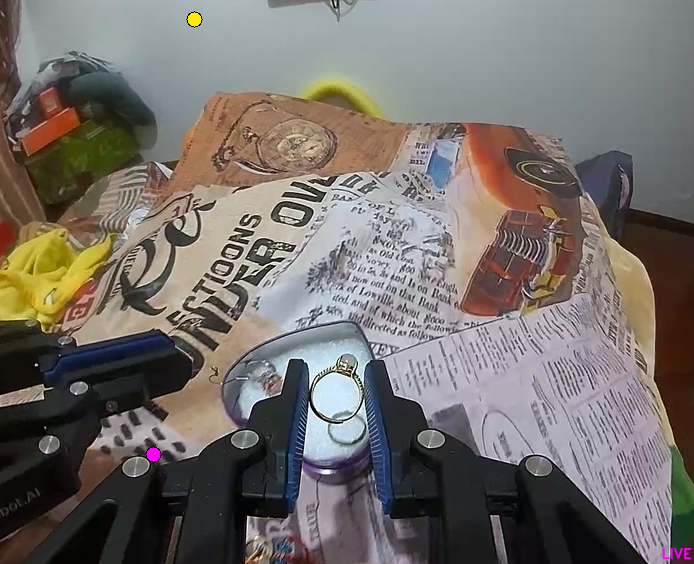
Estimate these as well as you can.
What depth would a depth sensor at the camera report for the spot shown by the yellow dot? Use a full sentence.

From the viewpoint of this photo, the spot shown by the yellow dot is 41.8 inches away.

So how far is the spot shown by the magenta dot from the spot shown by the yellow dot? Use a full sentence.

The distance of the spot shown by the magenta dot from the spot shown by the yellow dot is about 61.5 inches.

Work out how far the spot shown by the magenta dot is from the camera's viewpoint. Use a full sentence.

The spot shown by the magenta dot appears at a camera distance of 7.1 inches.

